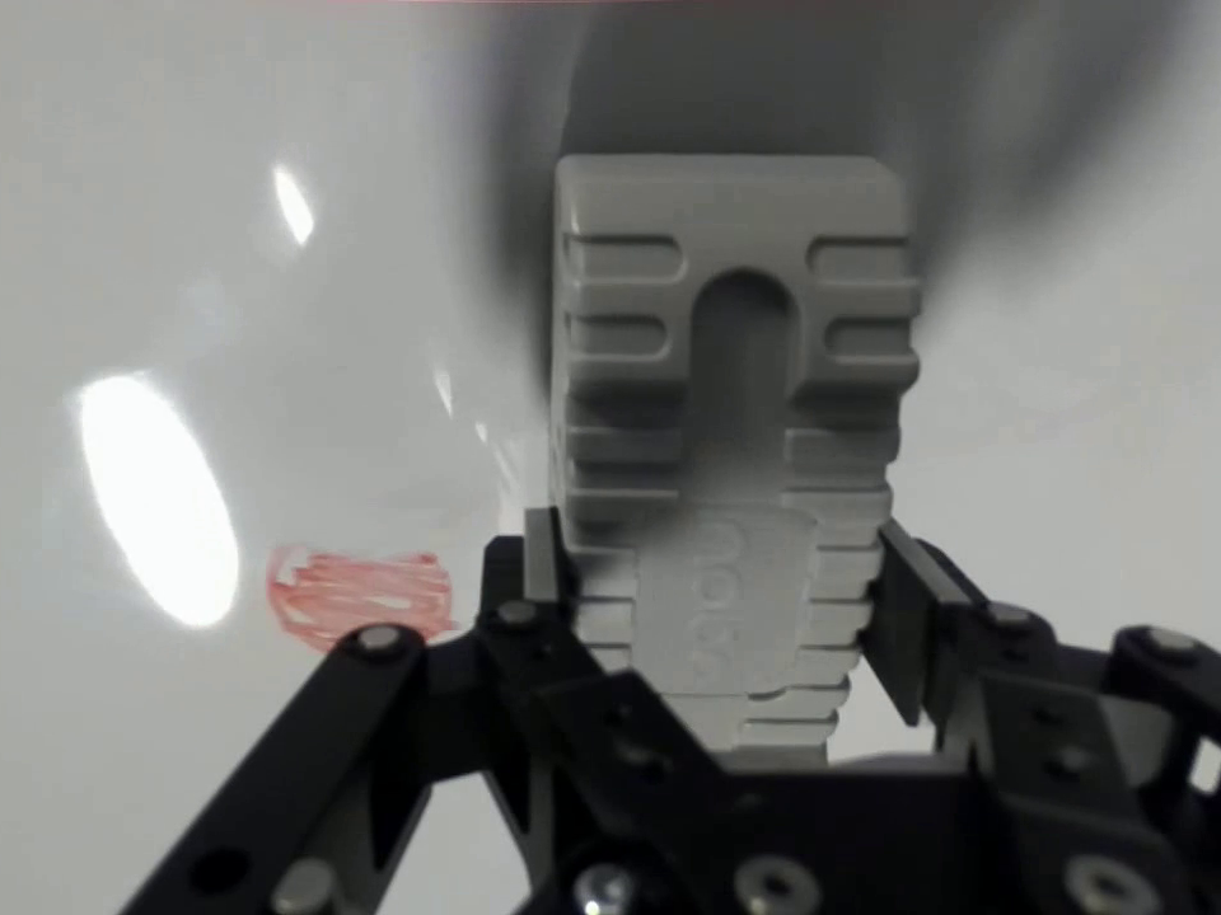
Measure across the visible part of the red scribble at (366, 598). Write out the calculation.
Actual size ≈ 4.2 cm
Endpoints: (269, 598), (450, 598)
Size in pixels = 450 − 269 = 181 px
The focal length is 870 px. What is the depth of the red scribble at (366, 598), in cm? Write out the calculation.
Distance from the camera = focal length × actual size / size in pixels = 870 × 4.2 / 181 = 20.2 cm
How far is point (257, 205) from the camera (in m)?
0.160
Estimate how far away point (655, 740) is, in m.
0.091
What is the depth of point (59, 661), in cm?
20.0
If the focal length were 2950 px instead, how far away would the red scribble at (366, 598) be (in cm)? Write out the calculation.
Distance from the camera = focal length × actual size / size in pixels = 2950 × 4.2 / 181 = 68.5 cm
